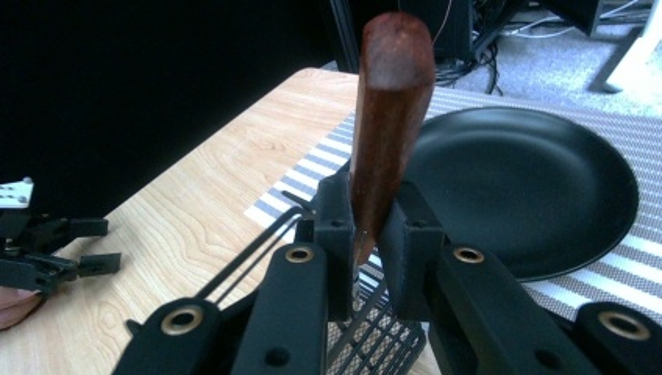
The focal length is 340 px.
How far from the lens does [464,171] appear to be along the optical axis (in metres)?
0.337

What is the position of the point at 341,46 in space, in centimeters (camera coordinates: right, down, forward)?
(4.7, -61.5, 147.7)

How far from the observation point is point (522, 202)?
11.60 inches

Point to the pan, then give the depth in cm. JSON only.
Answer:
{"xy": [530, 188], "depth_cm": 30.2}

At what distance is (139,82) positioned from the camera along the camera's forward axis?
94.0 centimetres

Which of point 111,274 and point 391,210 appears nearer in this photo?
point 391,210

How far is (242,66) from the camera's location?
118.6 cm

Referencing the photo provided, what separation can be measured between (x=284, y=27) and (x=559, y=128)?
117.9 centimetres

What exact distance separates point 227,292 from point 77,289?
8.42 inches

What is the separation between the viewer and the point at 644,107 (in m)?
1.105

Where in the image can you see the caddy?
(375, 335)

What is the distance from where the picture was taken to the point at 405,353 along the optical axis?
22.7cm

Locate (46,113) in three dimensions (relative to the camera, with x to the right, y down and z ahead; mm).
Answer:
(-676, -176, 801)

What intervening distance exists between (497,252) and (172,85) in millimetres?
1024

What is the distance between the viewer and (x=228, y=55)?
1.132 m

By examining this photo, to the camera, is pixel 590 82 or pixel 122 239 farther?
pixel 590 82

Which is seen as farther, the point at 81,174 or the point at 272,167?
the point at 81,174

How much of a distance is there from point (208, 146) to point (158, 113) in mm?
577

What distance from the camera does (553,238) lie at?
261 mm
